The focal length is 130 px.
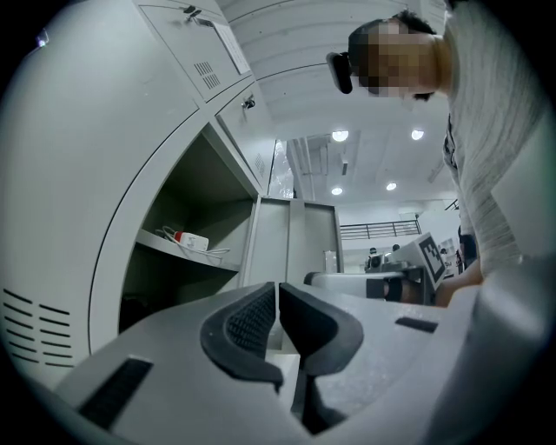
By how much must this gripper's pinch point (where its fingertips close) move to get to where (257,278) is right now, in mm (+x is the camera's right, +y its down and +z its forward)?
(-60, 91, 205)

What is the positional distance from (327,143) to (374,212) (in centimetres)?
427.5

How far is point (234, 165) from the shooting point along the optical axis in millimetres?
300

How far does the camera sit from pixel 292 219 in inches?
14.92

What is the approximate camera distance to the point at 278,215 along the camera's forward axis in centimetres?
39.4

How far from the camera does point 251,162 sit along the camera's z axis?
14.10 inches

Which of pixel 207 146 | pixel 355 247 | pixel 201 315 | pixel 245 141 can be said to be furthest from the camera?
pixel 355 247

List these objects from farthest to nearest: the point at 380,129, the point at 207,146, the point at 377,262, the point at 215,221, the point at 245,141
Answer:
the point at 380,129 → the point at 215,221 → the point at 245,141 → the point at 207,146 → the point at 377,262

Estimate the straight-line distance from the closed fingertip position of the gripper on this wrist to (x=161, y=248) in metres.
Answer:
0.203

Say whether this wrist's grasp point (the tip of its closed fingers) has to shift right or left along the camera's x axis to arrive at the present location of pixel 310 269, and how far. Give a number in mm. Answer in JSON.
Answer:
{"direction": "right", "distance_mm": 78}

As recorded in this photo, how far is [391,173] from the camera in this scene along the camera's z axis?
414.7 centimetres

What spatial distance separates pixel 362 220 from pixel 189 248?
6971 millimetres

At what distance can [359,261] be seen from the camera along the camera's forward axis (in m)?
5.162

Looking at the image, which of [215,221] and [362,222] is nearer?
[215,221]

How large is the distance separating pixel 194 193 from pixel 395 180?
681.2cm

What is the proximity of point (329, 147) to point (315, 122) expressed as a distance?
3129 millimetres

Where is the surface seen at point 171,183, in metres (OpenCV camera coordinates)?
(-0.393, -0.139, 0.398)

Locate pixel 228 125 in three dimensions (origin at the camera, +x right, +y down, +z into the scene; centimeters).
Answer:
(-11.1, -21.3, 24.3)

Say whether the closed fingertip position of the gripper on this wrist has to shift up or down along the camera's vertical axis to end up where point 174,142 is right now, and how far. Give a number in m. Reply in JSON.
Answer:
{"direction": "up", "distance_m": 0.163}

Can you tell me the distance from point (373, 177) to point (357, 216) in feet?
6.752

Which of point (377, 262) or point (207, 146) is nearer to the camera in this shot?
point (377, 262)

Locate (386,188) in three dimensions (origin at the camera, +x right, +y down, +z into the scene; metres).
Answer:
(4.866, -1.507, 4.858)

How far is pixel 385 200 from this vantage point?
5.537 metres

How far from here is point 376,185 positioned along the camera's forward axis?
15.902 feet

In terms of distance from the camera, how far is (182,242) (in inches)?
8.27

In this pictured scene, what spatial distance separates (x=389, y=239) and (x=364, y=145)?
436.2 centimetres
